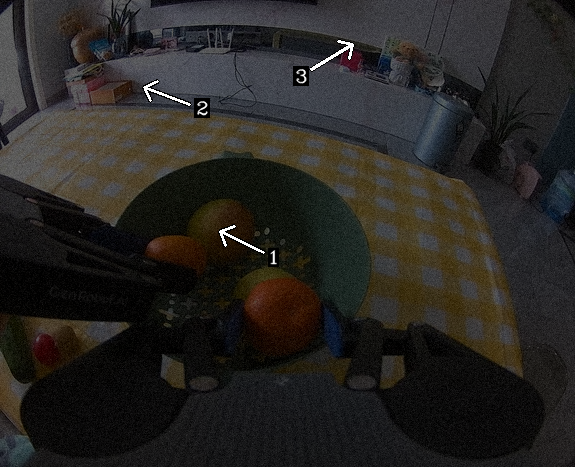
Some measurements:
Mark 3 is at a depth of 135.2 centimeters.
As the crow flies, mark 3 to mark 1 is 176.4 centimeters.
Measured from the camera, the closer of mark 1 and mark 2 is mark 1.
